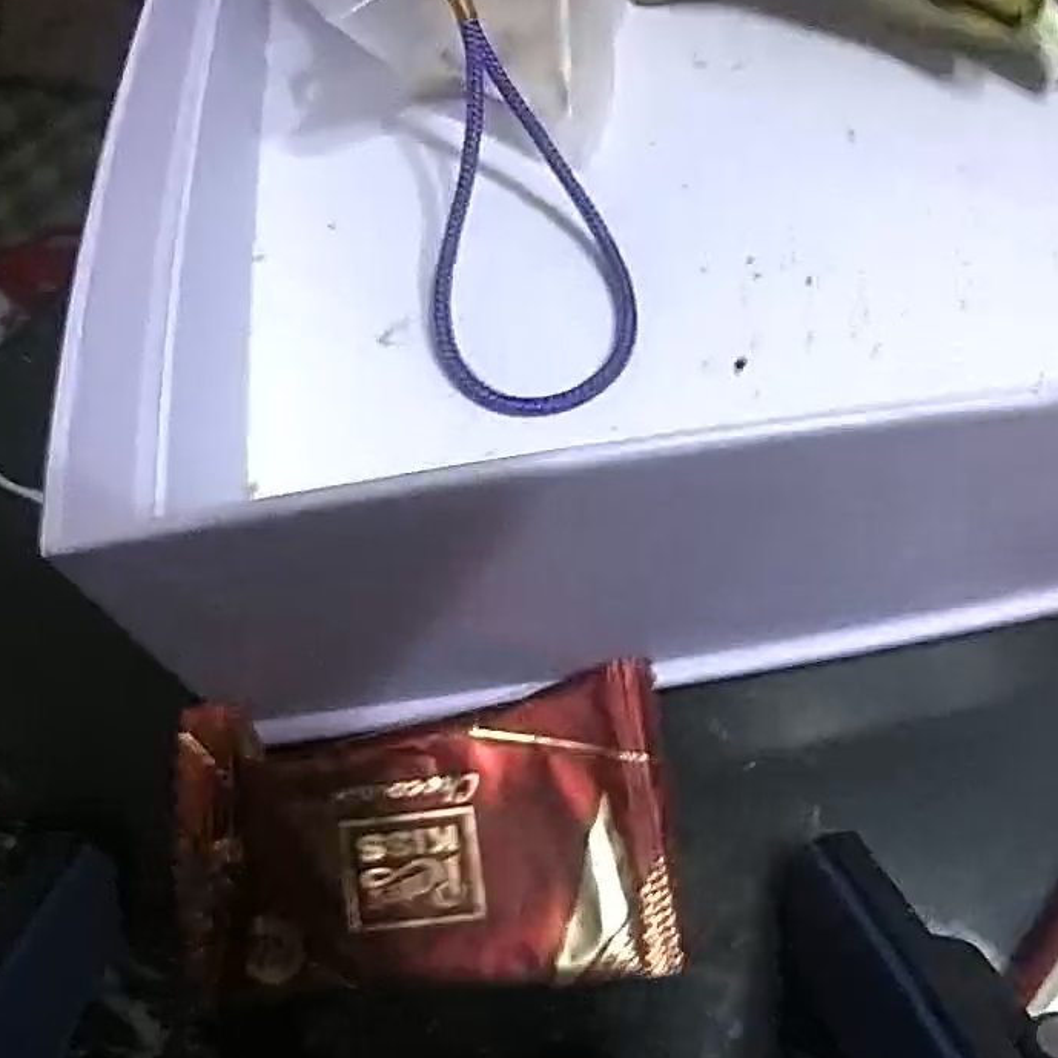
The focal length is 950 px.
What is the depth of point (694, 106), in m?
0.174
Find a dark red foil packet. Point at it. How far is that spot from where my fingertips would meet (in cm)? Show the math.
Where the fingertips would meet: pixel (465, 836), depth ~ 12.9 cm
Dark red foil packet: pixel (493, 846), depth ~ 11.3 cm
Forward = object depth - fingertip depth = 11.3 - 12.9 = -1.6 cm
Right of the fingertips ~ 0.3 cm
Down from the fingertips ~ -0.3 cm
Straight-line distance = sqrt(forward**2 + right**2 + down**2) = sqrt((-1.6)**2 + 0.3**2 + (-0.3)**2) = 1.7 cm
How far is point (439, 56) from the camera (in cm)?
16.4
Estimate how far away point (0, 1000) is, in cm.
7.8
